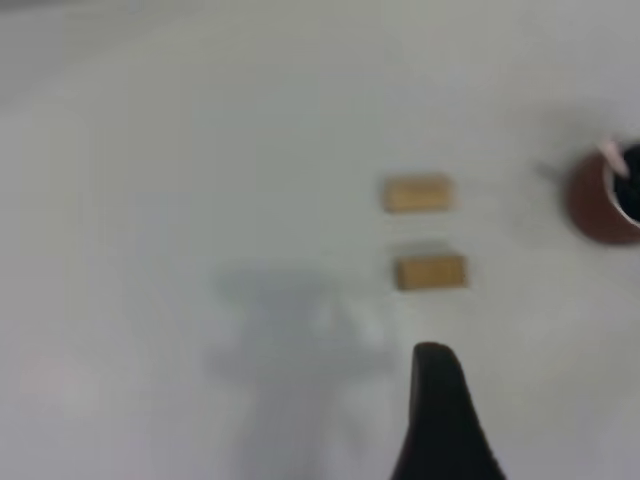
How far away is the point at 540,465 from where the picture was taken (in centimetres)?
55.5

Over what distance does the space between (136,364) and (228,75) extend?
0.293 m

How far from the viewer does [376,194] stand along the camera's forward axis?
1.941 feet

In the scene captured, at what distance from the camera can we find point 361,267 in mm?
582

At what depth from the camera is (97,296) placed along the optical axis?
0.579 meters

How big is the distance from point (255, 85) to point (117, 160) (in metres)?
0.153

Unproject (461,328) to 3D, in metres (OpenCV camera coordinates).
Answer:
(0.126, 0.076, 0.573)

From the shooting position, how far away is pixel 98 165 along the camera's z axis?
0.597 m

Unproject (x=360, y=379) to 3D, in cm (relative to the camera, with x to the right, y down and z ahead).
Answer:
(3.1, 12.3, 56.7)

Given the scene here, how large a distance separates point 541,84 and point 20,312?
54.4 centimetres

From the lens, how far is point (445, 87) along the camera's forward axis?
0.608 metres

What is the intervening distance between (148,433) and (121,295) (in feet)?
0.424

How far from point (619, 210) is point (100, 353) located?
0.476m

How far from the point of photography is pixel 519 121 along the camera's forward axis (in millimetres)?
603

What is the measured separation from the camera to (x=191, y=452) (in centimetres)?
55.8

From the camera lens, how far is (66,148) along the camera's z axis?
1.969ft

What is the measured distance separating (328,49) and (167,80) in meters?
0.163

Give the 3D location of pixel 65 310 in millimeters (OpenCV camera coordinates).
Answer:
(-244, 59, 577)
